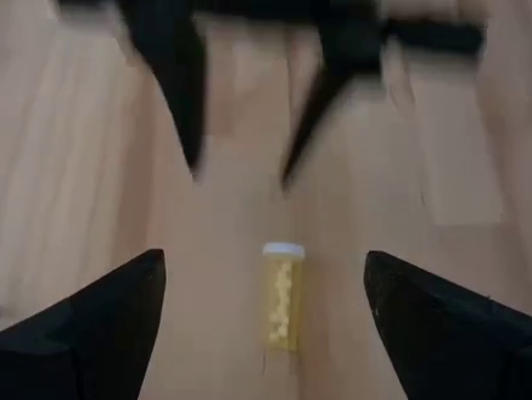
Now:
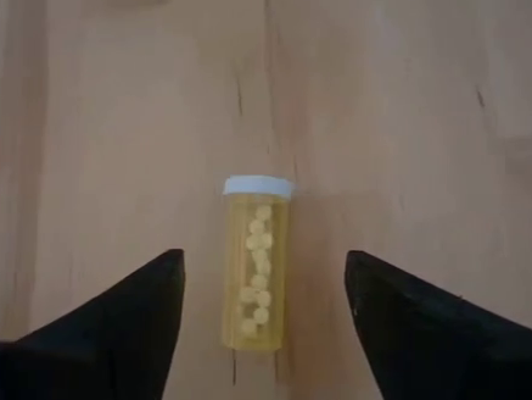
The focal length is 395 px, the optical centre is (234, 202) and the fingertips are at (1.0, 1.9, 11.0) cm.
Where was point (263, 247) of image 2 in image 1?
[285, 288]
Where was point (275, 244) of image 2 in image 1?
[293, 286]
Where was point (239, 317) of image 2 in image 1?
[269, 331]
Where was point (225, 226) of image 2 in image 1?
[262, 277]
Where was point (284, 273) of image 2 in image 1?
[298, 306]
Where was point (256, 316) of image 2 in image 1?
[279, 331]
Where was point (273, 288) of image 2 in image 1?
[290, 314]
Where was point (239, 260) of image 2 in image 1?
[270, 295]
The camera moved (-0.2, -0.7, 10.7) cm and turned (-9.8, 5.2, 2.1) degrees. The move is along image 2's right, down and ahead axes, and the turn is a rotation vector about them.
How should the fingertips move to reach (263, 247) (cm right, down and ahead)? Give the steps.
In image 1: (285, 288)
Lens distortion: small
With the camera's turn undone = (285, 288) rotated by (9.8, -5.2, -2.1) degrees = (250, 218)
Parallax in y = 218 - 247 = -29 px
Pixels from centre = 218 - 202 = 16 px
Depth = (focal length × move down - pixels from centre × move ahead) / parallax = (395 × (-0.7) - 16 × 10.7) / (-29) = (-276.5 - 171.2) / (-29) = -447.7 / (-29) = 15.4 cm
Right of the camera = (x - centre x) × depth / focal length = (263 - 234) × 15.4 / 395 = 1.1 cm
Down from the camera = (y - centre y) × depth / focal length = (247 - 202) × 15.4 / 395 = 1.8 cm
From the fingertips = (right, down, depth) - fingertips = (1.1, 1.8, 15.4) - (1.0, 1.9, 11.0) = (0.1, -0.1, 4.4) cm
Would the fingertips close on that exact spot? no
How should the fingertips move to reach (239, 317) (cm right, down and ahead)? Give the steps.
In image 1: (269, 331)
Lens distortion: small
With the camera's turn undone = (269, 331) rotated by (9.8, -5.2, -2.1) degrees = (236, 258)
Parallax in y = 258 - 317 = -59 px
Pixels from centre = 258 - 202 = 56 px
Depth = (focal length × move down - pixels from centre × move ahead) / parallax = (395 × (-0.7) - 56 × 10.7) / (-59) = (-276.5 - 599.2) / (-59) = -875.7 / (-59) = 14.8 cm
Right of the camera = (x - centre x) × depth / focal length = (239 - 234) × 14.8 / 395 = 0.2 cm
Down from the camera = (y - centre y) × depth / focal length = (317 - 202) × 14.8 / 395 = 4.3 cm
From the fingertips = (right, down, depth) - fingertips = (0.2, 4.3, 14.8) - (1.0, 1.9, 11.0) = (-0.8, 2.4, 3.8) cm
Would the fingertips close on that exact spot? no
